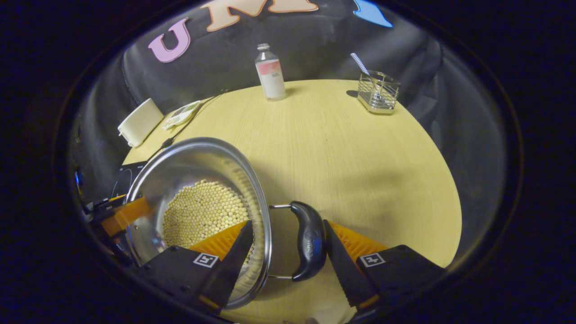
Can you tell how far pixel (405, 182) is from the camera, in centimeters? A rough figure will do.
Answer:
18 centimeters
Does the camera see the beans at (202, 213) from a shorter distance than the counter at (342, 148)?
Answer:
yes
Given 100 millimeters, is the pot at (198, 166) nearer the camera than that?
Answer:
no
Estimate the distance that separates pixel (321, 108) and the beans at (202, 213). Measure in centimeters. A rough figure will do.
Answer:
35 centimeters
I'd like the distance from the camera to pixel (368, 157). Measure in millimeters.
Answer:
214 millimeters
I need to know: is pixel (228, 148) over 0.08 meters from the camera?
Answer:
yes
